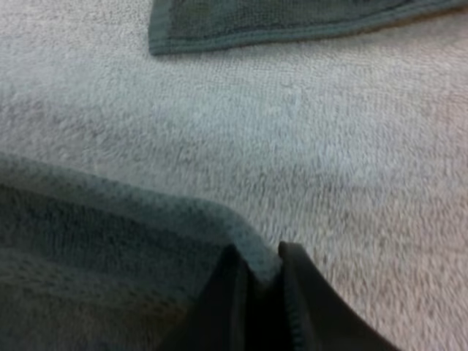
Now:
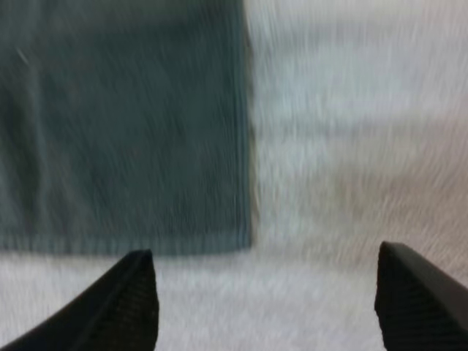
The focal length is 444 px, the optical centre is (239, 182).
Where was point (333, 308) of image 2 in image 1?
out of view
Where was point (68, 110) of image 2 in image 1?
out of view
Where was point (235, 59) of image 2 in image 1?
out of view
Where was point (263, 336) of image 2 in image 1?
out of view
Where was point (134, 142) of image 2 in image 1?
out of view
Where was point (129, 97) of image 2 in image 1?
out of view
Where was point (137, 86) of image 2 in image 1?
out of view
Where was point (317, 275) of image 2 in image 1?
out of view
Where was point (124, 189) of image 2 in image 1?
out of view
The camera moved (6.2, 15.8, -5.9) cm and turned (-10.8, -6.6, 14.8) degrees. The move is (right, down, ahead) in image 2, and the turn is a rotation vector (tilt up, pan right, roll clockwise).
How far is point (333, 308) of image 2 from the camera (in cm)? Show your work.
Same point in image 1: out of view, so can't triangulate
Depth ≈ 24.1 cm
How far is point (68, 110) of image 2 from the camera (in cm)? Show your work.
Same point in image 1: out of view, so can't triangulate
Depth ≈ 29.5 cm
